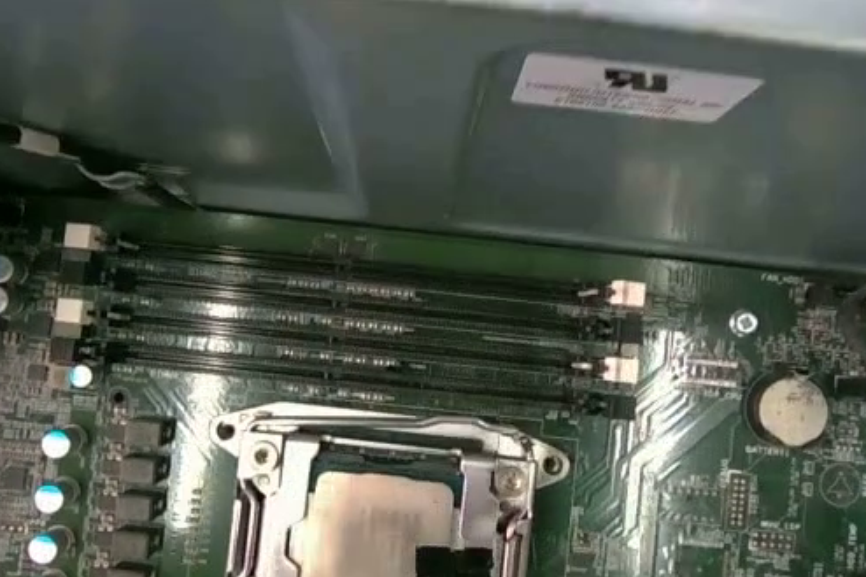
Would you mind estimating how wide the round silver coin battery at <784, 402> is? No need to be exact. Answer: 2 centimetres
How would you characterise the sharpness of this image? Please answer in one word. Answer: Blurry
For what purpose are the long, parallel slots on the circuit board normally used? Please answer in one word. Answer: Memory
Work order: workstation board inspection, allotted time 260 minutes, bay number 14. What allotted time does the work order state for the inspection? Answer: 260 minutes
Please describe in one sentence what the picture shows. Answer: The picture shows a green computer motherboard inside a metal case, with a processor in its socket, a row of long slots and a round coin battery.
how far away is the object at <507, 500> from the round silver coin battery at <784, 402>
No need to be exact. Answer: 8 centimetres
